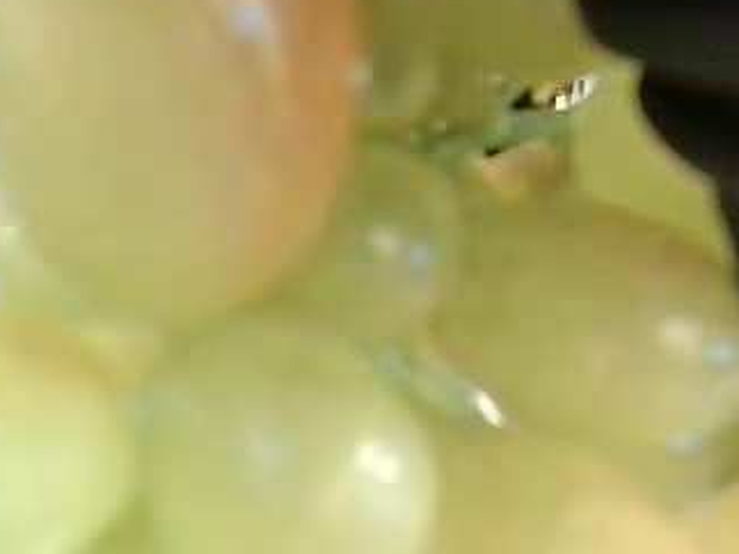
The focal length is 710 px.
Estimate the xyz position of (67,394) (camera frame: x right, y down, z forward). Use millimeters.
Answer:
(-27, 11, 63)

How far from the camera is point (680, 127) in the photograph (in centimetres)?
6.2

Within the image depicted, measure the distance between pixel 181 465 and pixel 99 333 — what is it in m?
0.015

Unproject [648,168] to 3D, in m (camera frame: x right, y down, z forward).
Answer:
(0.029, -0.011, 0.075)

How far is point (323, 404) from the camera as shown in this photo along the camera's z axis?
68mm

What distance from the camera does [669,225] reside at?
0.075 meters

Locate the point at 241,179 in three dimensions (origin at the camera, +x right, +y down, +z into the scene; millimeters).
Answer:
(-11, -9, 63)

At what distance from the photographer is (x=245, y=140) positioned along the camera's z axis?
62 millimetres

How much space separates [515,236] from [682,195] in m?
0.017

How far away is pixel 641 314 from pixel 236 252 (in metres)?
0.039

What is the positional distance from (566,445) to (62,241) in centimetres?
5.4

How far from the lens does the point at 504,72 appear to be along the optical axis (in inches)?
2.95

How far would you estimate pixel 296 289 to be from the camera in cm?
7.2

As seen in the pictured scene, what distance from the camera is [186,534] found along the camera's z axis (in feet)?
0.224

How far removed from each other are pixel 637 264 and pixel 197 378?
4.4 centimetres

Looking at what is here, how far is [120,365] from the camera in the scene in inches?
2.76

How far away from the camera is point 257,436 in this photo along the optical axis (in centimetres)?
6.7

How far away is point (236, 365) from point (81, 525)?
0.019 meters
